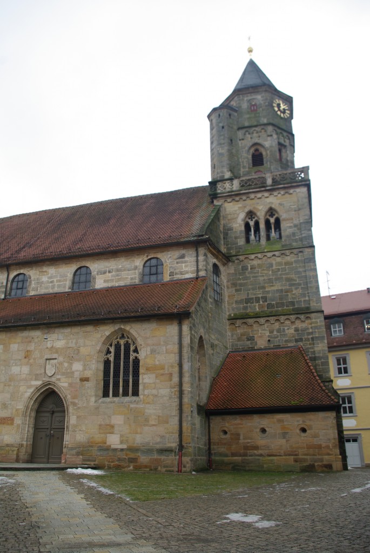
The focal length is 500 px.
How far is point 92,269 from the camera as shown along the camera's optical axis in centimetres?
2230

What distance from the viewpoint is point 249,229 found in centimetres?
2416

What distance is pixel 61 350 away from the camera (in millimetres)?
18547

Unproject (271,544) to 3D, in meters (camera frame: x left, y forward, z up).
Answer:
(-1.01, 5.89, -3.14)

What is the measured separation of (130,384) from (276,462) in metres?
5.76

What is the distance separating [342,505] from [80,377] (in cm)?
1129

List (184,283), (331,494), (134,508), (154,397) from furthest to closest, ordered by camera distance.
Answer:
(184,283)
(154,397)
(331,494)
(134,508)

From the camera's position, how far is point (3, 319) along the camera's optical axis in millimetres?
19828

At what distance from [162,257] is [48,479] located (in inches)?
433

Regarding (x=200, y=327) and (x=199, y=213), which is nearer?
(x=200, y=327)

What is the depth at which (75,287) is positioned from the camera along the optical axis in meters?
22.3

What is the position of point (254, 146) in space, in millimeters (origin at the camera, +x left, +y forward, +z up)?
(-3702, 26656, 6902)

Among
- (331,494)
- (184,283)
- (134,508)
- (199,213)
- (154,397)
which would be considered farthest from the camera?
(199,213)

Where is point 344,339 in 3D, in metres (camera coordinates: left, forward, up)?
(-11.23, 35.25, -4.42)

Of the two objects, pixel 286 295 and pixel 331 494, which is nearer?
pixel 331 494

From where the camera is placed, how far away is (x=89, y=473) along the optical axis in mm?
14805

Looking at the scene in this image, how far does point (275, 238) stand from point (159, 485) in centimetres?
1415

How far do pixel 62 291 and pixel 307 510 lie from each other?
16.2 meters

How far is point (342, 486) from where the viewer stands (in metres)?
12.1

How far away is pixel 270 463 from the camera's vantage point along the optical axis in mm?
17516

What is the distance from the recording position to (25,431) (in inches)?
707

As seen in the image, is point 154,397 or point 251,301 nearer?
point 154,397

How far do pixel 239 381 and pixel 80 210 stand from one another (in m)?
13.6
